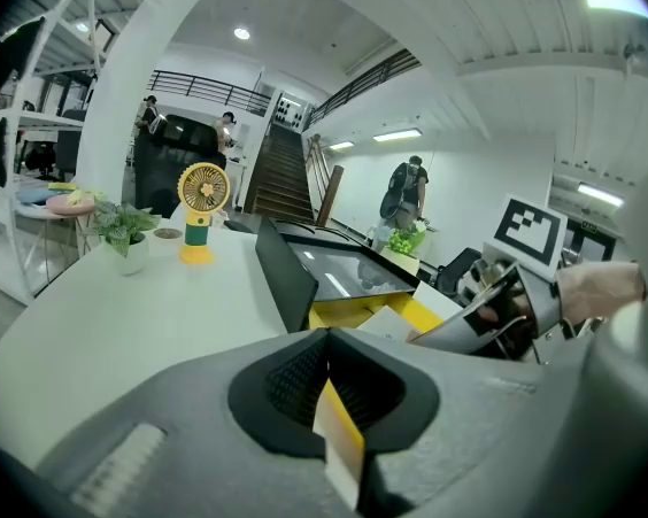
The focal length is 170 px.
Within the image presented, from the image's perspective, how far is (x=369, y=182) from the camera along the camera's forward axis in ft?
12.660

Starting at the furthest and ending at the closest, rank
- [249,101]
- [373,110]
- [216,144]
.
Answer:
[249,101]
[373,110]
[216,144]

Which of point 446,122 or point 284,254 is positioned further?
point 446,122

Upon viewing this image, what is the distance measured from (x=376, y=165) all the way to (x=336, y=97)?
7.797ft

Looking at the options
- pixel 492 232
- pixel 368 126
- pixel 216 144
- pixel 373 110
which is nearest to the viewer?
pixel 216 144

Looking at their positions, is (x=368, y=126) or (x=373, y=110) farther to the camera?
(x=368, y=126)

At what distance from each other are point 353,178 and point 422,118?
2371mm

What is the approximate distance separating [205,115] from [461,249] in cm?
746.8

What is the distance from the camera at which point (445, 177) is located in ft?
7.472

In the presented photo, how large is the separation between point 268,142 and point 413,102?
7.762ft

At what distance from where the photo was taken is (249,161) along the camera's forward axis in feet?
7.633

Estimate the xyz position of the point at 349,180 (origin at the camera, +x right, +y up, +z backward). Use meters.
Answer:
(0.714, 2.171, -4.497)

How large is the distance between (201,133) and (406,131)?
2972 millimetres

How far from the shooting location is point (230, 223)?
2.737ft

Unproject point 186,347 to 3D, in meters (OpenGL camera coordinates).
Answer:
(-0.128, -0.085, -0.131)

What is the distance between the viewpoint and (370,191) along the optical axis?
12.441ft

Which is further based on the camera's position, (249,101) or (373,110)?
(249,101)

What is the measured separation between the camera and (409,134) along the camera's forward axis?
7.689 feet

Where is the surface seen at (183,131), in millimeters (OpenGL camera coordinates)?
(-746, 646, -623)

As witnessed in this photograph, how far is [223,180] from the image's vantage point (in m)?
0.237

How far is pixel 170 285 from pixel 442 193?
3.166 metres

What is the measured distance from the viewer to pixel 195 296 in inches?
7.45

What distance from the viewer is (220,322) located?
174 millimetres
